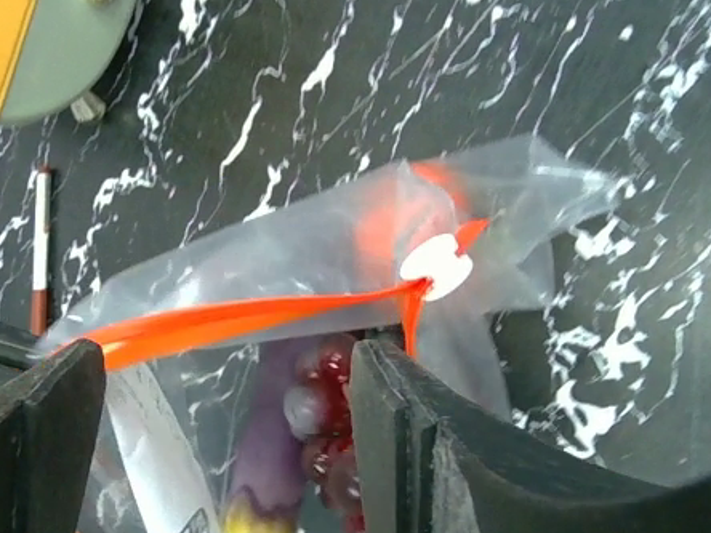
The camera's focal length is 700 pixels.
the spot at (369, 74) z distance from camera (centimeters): 41
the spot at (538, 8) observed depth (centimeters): 37
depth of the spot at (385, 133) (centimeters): 41
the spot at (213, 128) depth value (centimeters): 46
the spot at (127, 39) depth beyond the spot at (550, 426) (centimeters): 16
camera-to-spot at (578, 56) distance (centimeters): 36
